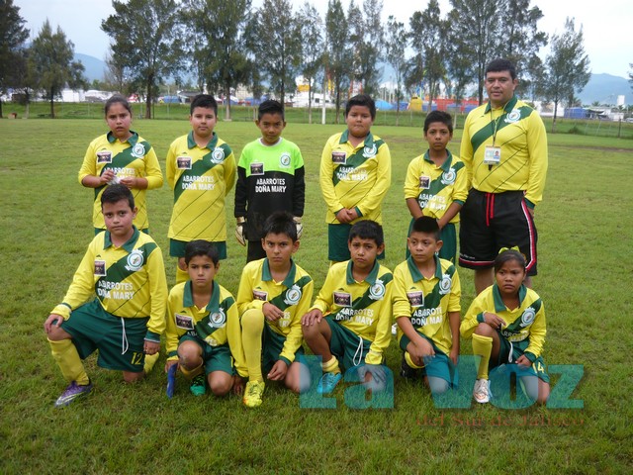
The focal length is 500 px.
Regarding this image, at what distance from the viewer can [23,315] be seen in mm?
4449

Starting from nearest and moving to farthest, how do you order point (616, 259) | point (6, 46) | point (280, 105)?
point (280, 105)
point (616, 259)
point (6, 46)

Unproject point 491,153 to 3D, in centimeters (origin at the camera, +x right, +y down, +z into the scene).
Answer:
(139, -67, 402)

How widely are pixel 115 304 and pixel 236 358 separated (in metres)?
0.92

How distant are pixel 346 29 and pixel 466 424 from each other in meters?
53.7

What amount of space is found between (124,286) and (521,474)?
2.67 metres

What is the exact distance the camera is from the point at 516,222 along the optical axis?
397cm

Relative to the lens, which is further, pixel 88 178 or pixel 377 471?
pixel 88 178

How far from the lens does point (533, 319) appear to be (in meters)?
3.44

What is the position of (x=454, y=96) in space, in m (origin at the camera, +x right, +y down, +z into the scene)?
(13.71, -14.00, 50.12)

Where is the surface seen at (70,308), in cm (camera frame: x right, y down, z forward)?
(-162, 47, 332)

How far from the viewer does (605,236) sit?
8000mm

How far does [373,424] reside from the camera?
3.01 meters

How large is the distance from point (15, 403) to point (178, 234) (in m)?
1.67

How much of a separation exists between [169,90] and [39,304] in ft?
218

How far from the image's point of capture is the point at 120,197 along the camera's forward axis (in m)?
3.38

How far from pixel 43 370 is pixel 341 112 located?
5021 centimetres

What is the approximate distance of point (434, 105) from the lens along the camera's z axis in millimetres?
60938

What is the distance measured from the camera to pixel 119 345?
3.42 metres

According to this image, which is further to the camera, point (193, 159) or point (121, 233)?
point (193, 159)

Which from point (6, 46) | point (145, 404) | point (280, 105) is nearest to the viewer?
point (145, 404)

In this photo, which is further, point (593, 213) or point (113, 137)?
point (593, 213)

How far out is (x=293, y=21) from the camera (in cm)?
4978
